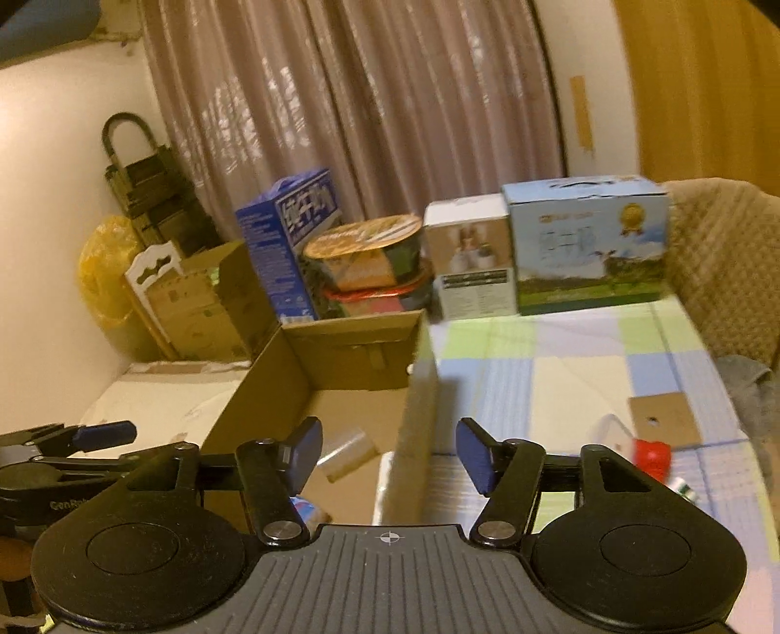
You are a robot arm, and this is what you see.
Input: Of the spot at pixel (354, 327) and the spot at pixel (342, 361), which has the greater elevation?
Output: spot at pixel (354, 327)
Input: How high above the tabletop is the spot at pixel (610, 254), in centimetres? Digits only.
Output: 10.0
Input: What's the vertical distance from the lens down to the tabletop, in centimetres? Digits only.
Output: 37.5
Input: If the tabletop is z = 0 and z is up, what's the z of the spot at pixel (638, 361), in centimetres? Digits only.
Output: 0.0
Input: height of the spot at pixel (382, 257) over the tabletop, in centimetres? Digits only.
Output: 14.9
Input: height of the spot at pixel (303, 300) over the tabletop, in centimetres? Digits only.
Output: 8.3
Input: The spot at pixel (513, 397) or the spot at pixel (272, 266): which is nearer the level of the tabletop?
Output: spot at pixel (513, 397)
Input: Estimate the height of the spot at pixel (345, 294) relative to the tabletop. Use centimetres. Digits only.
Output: 8.6
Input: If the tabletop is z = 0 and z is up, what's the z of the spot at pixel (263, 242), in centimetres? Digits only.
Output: 20.8
